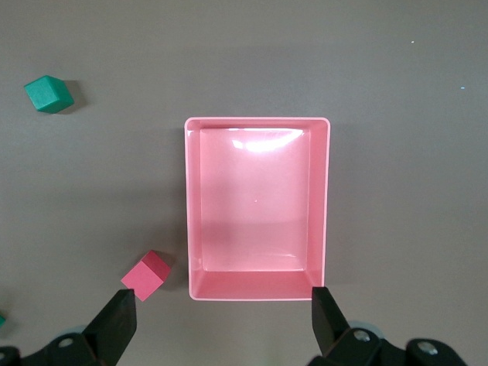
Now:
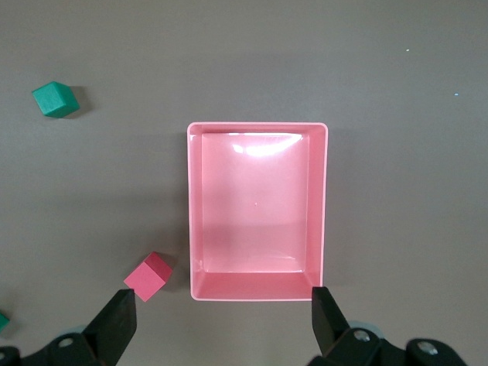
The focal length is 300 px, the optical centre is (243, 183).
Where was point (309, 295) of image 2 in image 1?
[310, 295]
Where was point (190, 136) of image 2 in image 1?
[188, 132]
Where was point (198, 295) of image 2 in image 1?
[197, 295]
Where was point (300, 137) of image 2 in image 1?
[301, 132]
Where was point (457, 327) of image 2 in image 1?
[461, 326]
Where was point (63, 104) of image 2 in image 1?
[57, 98]
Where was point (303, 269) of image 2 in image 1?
[304, 268]
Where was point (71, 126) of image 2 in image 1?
[65, 122]
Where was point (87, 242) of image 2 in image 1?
[83, 240]
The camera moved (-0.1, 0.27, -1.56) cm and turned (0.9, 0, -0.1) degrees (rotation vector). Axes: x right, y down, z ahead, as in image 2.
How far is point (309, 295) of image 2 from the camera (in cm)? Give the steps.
In image 1: (310, 295)
Lens distortion: small
Corrected for the turn = (310, 295) rotated by (-0.9, 0, 0.1) degrees = (310, 301)
Disparity in y = 301 − 295 = 6 px, too small to triangulate
Depth by eye ≈ 55.0 cm
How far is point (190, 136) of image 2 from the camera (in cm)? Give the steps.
In image 1: (188, 132)
Lens distortion: small
Corrected for the turn = (188, 132) rotated by (-0.9, 0, 0.1) degrees = (188, 137)
Disparity in x = 188 − 190 = -2 px, too small to triangulate
Depth by eye ≈ 51.8 cm
